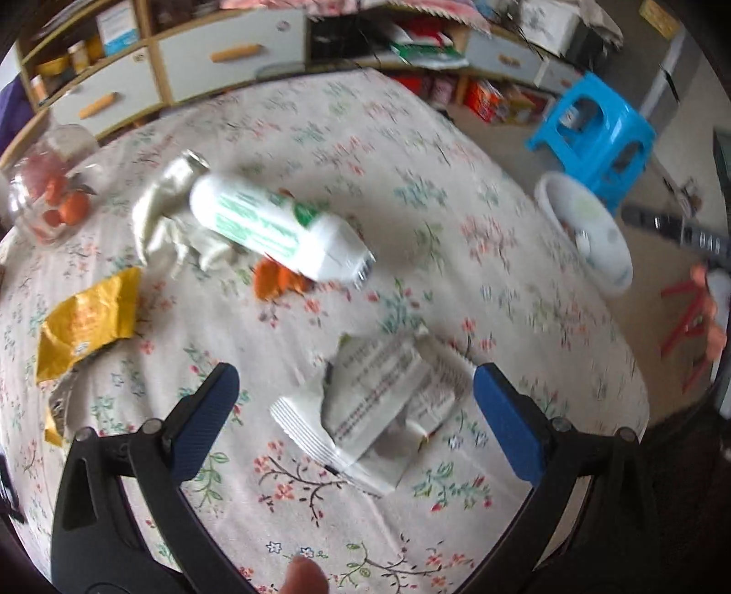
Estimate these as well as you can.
Distance to the floral-cloth desk at (457, 237) exceeds distance to the pale crumpled wrapper at (169, 219) by how much?
A. 4 inches
B. 1 inch
C. 2 inches
Answer:
C
Find the distance between the crumpled white wrapper at (384, 402) and the camera.
A. 2 inches
B. 5 inches
Answer:
B
The orange scrap at (274, 280) or the white-and-green bottle at (274, 228), farther from camera?
A. the orange scrap
B. the white-and-green bottle
Answer:
A
Checking: how far is the orange scrap at (274, 280) from the floral-cloth desk at (457, 237)?
A. 3 inches
B. 5 inches
Answer:
B
what depth is the point at (129, 369) at
A. 3 inches
B. 18 inches
C. 5 inches
D. 10 inches
Answer:
C
Depth to the point at (498, 302), please.
A. 7 inches
B. 1 inch
C. 4 inches
D. 2 inches
Answer:
A
